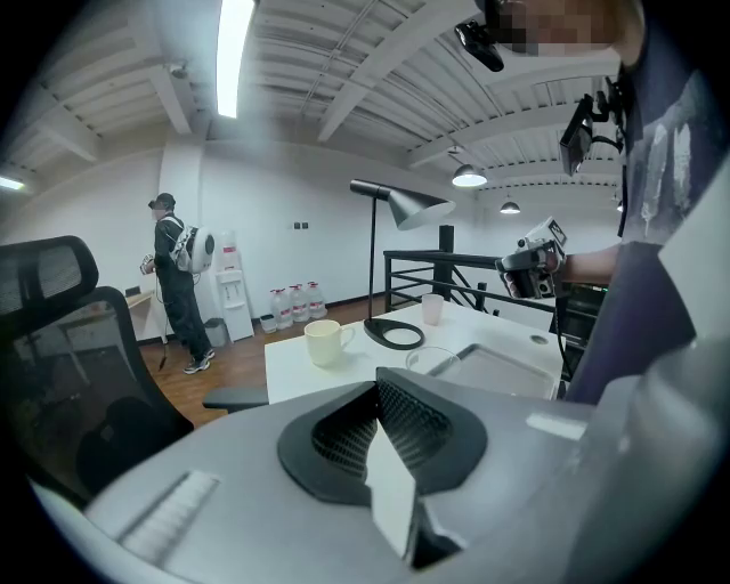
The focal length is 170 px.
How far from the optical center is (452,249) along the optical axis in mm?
2087

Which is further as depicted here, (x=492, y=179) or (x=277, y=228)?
(x=492, y=179)

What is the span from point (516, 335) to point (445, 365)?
0.420m

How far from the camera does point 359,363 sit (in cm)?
40.5

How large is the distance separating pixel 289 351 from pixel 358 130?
3149mm

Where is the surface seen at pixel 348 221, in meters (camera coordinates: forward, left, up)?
(2.641, 0.337, 1.054)

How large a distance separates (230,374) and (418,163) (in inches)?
156.51

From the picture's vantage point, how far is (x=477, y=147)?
209.1cm

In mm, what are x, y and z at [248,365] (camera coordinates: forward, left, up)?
(1385, 1181, -762)

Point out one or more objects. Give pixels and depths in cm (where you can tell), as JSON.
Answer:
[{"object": "yellow mug", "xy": [325, 342], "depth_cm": 37.8}, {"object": "pink cup", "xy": [430, 308], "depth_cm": 57.4}, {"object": "glass cup", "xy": [428, 359]}, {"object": "person", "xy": [176, 280]}]

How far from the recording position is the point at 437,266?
2082 mm

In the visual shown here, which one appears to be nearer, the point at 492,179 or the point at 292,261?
the point at 292,261

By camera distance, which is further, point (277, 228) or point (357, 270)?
point (357, 270)

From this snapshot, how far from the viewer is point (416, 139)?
2.306 meters

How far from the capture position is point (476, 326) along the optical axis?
543 mm

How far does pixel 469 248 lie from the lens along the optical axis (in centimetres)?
436.0

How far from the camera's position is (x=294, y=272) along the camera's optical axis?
7.659 feet

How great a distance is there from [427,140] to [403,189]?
306.3cm
